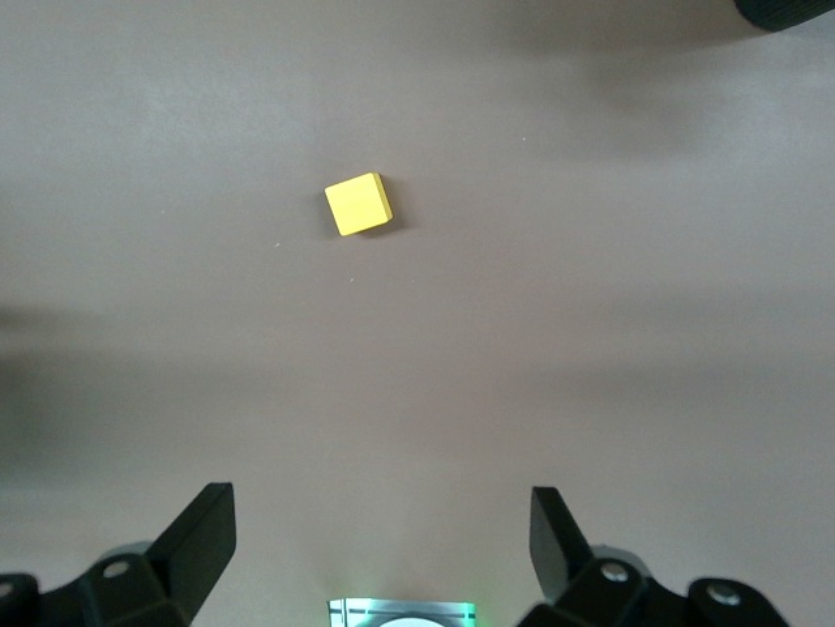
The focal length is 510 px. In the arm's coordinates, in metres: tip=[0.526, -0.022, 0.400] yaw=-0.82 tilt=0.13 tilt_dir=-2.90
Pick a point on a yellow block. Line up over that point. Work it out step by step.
Yellow block: at (358, 201)
Spot straight below the gripper: (430, 285)
Gap right in the image ≈ -0.068 m
Gap up in the image ≈ 0.092 m
Image right, in the arm's axes = (cos(yaw), sin(yaw)) = (cos(-0.82), sin(-0.82)) = (0.682, -0.731)
Image up, in the arm's axes = (-sin(yaw), cos(yaw)) = (0.731, 0.682)
Move = gap right * image right + gap up * image up = -0.068 * (0.682, -0.731) + 0.092 * (0.731, 0.682) = (0.021, 0.112) m
New position = tip + move = (0.526, -0.022) + (0.021, 0.112) = (0.547, 0.090) m
Length of the move = sqrt(0.021^2 + 0.112^2) = 0.114 m
Lined up before the move (within 0.02 m)? 0.114 >= 0.02, so no
